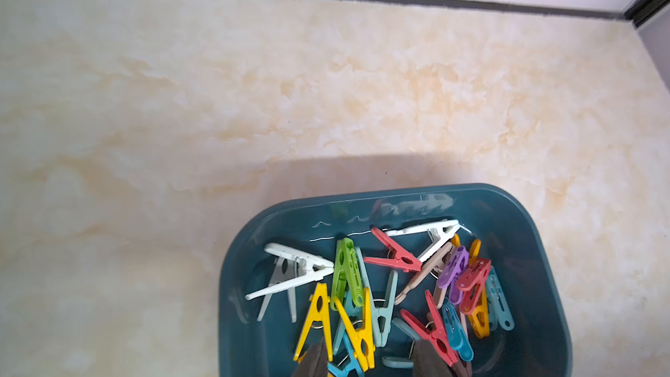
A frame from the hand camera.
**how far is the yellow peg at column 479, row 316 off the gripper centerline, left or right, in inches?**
right 4 inches

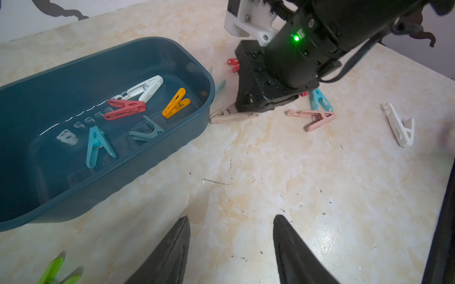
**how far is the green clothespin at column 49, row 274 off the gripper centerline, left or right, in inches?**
left 7 inches

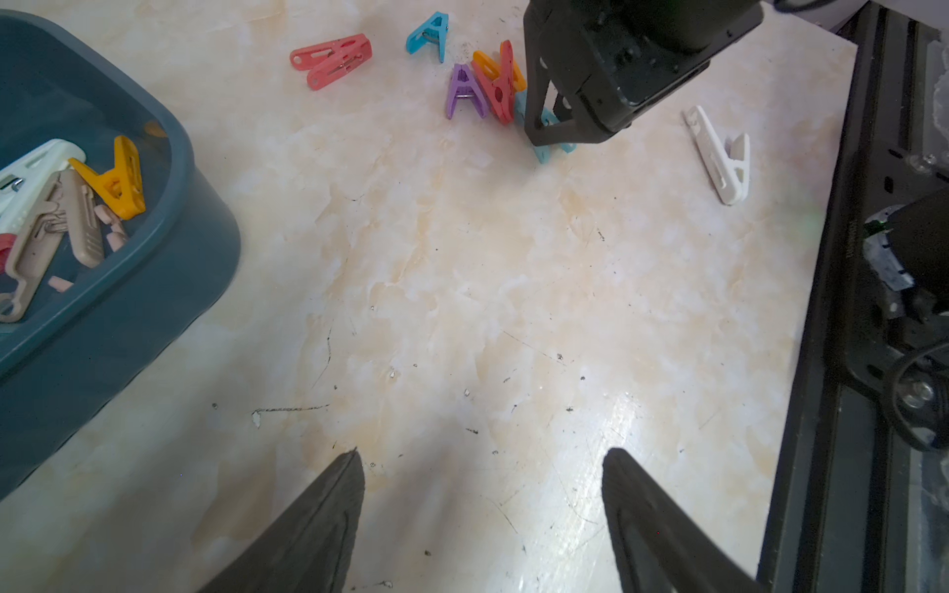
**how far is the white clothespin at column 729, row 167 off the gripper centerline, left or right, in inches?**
right 7 inches

